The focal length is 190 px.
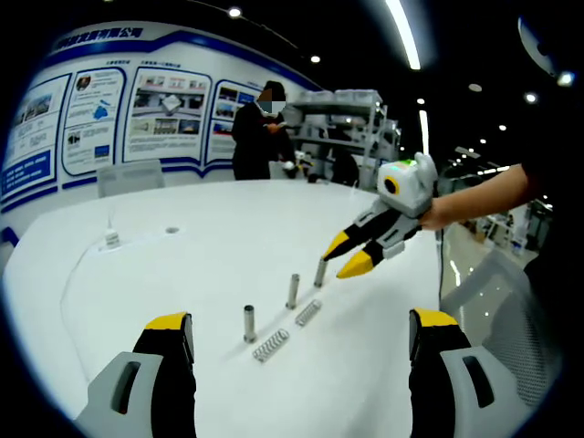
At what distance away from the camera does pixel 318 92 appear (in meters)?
2.343

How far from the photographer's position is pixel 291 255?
42.0 centimetres

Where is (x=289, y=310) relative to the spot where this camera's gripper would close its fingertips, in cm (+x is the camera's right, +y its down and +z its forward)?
(-1.5, 7.0, 14.9)

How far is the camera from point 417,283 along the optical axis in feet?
1.180

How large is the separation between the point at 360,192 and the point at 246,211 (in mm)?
1148

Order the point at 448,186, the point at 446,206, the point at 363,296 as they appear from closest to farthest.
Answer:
1. the point at 446,206
2. the point at 363,296
3. the point at 448,186

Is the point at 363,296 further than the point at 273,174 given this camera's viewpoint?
No

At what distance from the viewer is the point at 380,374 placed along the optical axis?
0.164 metres

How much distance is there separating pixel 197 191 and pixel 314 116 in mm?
2921

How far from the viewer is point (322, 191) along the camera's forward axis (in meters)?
1.263

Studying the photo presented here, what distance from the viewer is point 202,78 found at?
1.506 meters

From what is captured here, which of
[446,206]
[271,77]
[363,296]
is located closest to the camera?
[446,206]

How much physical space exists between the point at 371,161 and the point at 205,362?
9.151 feet

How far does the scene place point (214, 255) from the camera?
1.195ft

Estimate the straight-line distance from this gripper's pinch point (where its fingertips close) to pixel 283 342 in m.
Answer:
0.131

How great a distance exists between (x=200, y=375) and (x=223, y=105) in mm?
2468

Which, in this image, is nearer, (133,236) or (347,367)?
(347,367)

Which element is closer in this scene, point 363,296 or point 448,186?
point 363,296

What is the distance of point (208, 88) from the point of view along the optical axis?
163.5 cm

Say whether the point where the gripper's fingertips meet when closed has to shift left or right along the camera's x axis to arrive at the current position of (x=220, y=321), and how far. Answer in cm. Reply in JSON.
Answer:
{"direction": "left", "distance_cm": 10.7}

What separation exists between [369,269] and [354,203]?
2.885ft

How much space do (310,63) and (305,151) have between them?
1.736 metres

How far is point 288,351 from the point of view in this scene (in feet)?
0.642

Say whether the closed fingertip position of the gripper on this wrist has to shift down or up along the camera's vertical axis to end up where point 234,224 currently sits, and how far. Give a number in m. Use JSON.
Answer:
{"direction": "up", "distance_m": 0.056}

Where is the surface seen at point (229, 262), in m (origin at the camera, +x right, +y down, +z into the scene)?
(-0.133, 0.076, 0.355)

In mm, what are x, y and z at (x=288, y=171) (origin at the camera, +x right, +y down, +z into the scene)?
(-76, -441, 1595)

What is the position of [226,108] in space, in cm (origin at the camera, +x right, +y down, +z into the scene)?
(-85.9, -139.1, 192.7)
